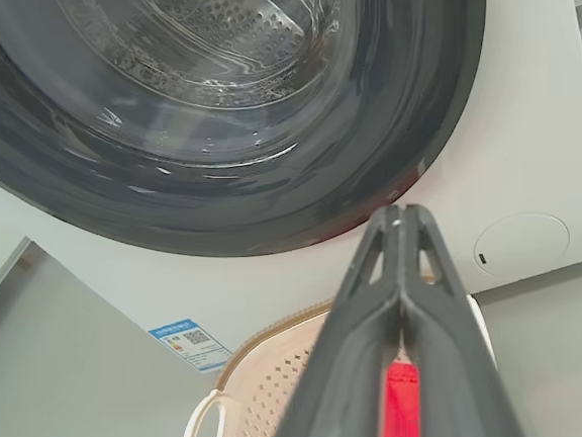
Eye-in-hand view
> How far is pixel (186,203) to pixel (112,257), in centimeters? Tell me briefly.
The straight-line distance between pixel (186,203) and pixel (112,257) is 14.4 centimeters.
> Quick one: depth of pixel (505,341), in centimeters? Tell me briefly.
Pixel (505,341) appears at a camera distance of 56.2 centimeters.
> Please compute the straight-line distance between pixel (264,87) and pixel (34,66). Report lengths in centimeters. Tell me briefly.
Between pixel (264,87) and pixel (34,66), the distance is 19.9 centimeters.
